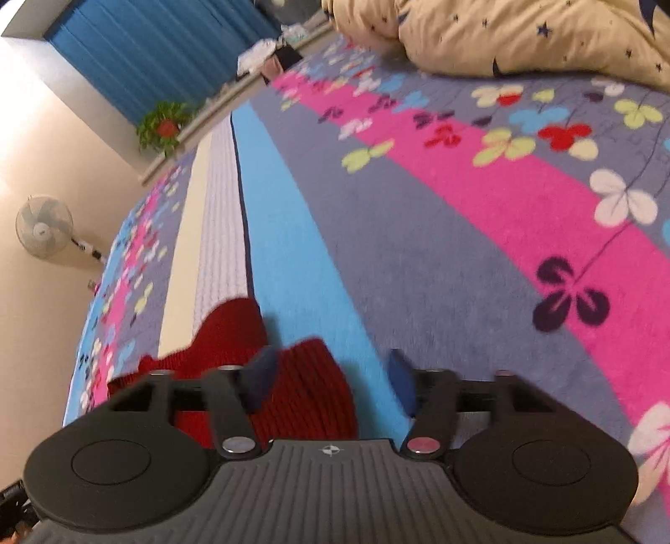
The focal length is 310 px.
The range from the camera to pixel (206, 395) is 0.076 meters.
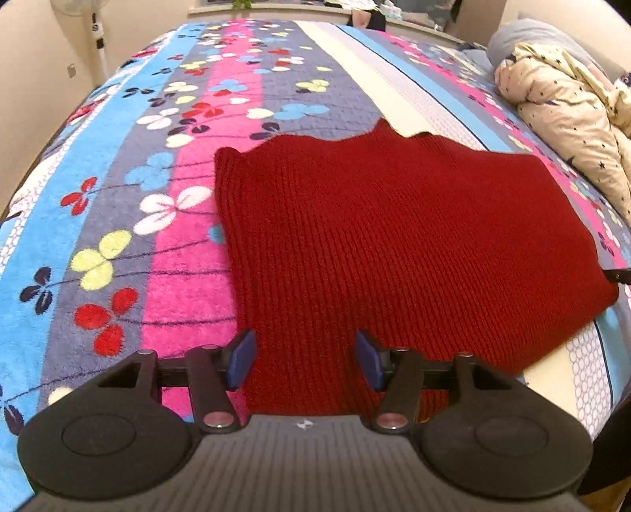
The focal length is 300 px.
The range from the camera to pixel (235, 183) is 0.242 meters.
